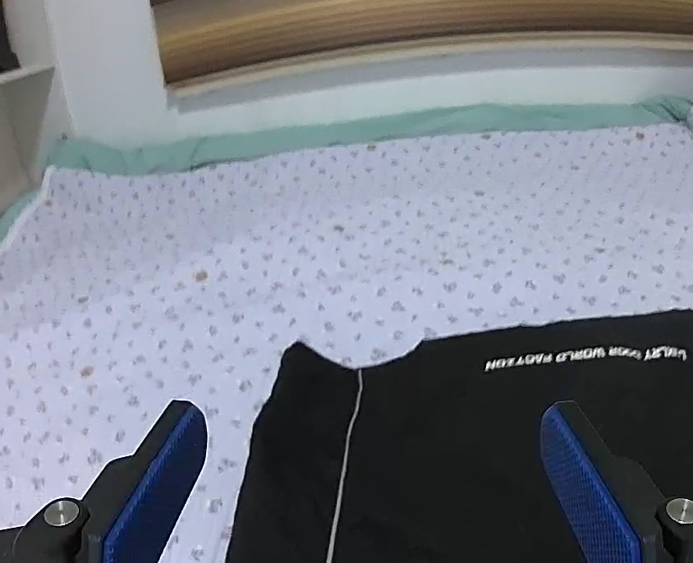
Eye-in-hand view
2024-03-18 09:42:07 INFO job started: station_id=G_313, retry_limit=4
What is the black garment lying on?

A white sheet with small printed motifs

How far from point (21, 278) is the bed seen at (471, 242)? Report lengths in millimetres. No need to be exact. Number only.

807

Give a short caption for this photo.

Black garment on a patterned sheet

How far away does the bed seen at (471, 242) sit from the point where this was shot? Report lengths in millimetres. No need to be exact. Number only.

719

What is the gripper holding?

The gripper doesn't appear to be holding anything.

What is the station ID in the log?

The station ID is G_313.

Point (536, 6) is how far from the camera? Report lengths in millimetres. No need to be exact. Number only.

925

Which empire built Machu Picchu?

The Inca Empire

